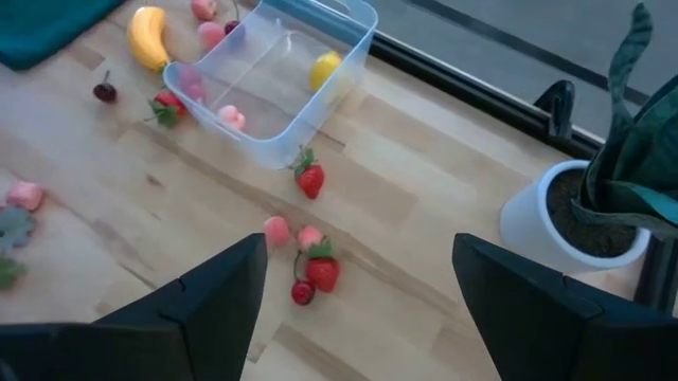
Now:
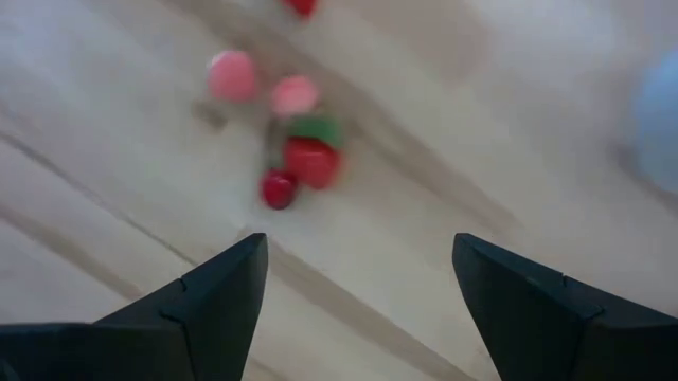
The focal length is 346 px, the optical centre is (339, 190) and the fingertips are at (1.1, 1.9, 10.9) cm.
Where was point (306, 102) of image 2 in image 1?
[317, 238]
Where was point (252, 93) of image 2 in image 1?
[286, 239]
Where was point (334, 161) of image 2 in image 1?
[336, 269]
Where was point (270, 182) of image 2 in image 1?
[297, 287]
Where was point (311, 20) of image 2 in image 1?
[317, 199]
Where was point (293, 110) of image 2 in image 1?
[311, 244]
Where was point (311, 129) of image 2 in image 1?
[322, 252]
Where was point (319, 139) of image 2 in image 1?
[326, 257]
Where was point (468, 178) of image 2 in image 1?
[419, 278]
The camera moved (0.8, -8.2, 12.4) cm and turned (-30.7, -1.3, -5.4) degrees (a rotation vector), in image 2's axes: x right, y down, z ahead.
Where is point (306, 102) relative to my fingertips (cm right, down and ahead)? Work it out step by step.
Same point in image 1: (317, 238)
Lens distortion: small
With the camera's turn undone = (317, 238) rotated by (30.7, 1.3, 5.4) degrees = (328, 43)
Disparity in y = 43 - 102 = -59 px
Pixels from centre = 43 - 190 = -147 px
Depth = (focal length × move down - pixels from centre × move ahead) / disparity = (346 × (-8.2) - (-147) × 12.4) / (-59) = (-2837.2 - (-1822.8)) / (-59) = -1014.4 / (-59) = 17.2 cm
Right of the camera = (x - centre x) × depth / focal length = (306 - 339) × 17.2 / 346 = -1.6 cm
Down from the camera = (y - centre y) × depth / focal length = (102 - 190) × 17.2 / 346 = -4.4 cm
From the fingertips = (right, down, depth) - fingertips = (-1.6, -4.4, 17.2) - (1.1, 1.9, 10.9) = (-2.7, -6.3, 6.3) cm
Between the fingers? no
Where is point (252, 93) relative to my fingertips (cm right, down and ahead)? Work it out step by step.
Same point in image 1: (286, 239)
Lens distortion: small
With the camera's turn undone = (286, 239) rotated by (30.7, 1.3, 5.4) degrees = (295, 41)
Disparity in y = 41 - 93 = -52 px
Pixels from centre = 41 - 190 = -149 px
Depth = (focal length × move down - pixels from centre × move ahead) / disparity = (346 × (-8.2) - (-149) × 12.4) / (-52) = (-2837.2 - (-1847.6)) / (-52) = -989.6 / (-52) = 19.0 cm
Right of the camera = (x - centre x) × depth / focal length = (252 - 339) × 19.0 / 346 = -4.8 cm
Down from the camera = (y - centre y) × depth / focal length = (93 - 190) × 19.0 / 346 = -5.3 cm
From the fingertips = (right, down, depth) - fingertips = (-4.8, -5.3, 19.0) - (1.1, 1.9, 10.9) = (-5.9, -7.2, 8.1) cm
Between the fingers? no
